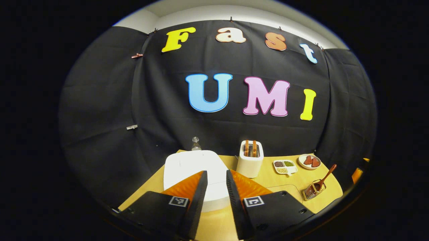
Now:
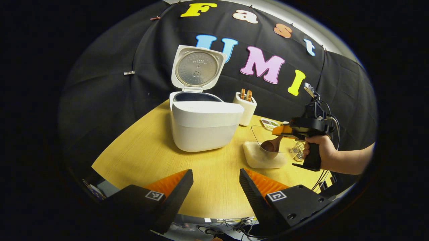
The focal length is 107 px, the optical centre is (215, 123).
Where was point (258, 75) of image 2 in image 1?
[264, 111]
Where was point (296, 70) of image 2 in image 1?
[304, 90]
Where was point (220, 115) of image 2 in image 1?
[210, 202]
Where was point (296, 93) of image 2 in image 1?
[310, 117]
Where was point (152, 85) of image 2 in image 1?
[157, 138]
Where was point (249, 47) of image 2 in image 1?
[246, 79]
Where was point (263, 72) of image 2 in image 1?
[269, 106]
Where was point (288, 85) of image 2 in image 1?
[300, 112]
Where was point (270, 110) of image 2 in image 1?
[285, 146]
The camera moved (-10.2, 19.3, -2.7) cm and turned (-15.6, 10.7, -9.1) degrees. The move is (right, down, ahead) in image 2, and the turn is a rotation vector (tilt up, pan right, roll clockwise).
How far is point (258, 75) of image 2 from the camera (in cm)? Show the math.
Match in image 1: (264, 111)
Lens distortion: too large to triangulate
Depth by eye ≈ 70.6 cm
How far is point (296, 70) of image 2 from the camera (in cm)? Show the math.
Match in image 1: (304, 90)
Lens distortion: too large to triangulate
Depth by eye ≈ 63.5 cm
